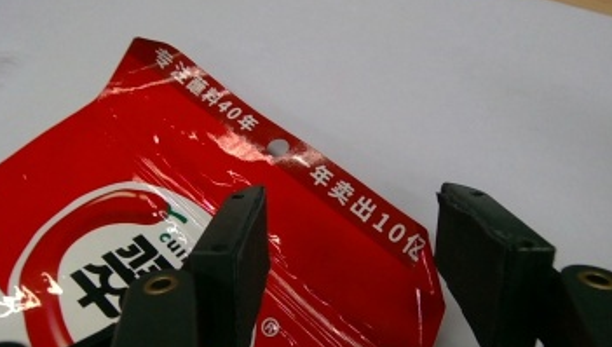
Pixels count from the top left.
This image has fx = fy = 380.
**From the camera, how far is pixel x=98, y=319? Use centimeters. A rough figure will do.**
about 12 centimeters

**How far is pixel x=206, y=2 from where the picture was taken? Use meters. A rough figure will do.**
about 0.21 meters

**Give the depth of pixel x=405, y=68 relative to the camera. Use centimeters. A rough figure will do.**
about 18 centimeters

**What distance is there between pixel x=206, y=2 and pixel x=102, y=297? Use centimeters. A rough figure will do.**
about 16 centimeters

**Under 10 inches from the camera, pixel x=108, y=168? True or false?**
true

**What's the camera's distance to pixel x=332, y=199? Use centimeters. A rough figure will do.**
about 13 centimeters

